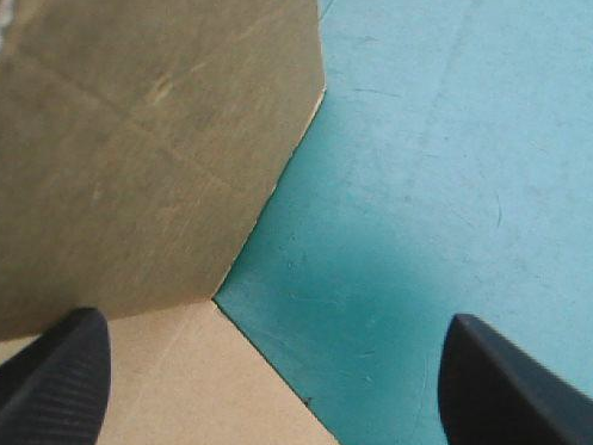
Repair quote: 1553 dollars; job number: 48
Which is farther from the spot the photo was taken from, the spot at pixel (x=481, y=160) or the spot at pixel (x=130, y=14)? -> the spot at pixel (x=481, y=160)
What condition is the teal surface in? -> Scuffed and scratched
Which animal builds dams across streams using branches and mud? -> Beavers build dams across streams using branches and mud.
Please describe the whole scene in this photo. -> A plain brown cardboard surface, seemingly part of a box, fills the left side of the view, with one part close to the camera and out of focus. A scuffed teal surface takes up the right side. Two dark, blurry shapes, probably the gripper's fingertips, poke in at the lower corners.
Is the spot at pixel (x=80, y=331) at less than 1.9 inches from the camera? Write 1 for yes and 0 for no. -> 0
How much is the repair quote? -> The repair quote is 1553 dollars.
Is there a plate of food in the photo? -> No, there isn't.
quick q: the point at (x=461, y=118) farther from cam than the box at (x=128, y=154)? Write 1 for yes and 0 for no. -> 1
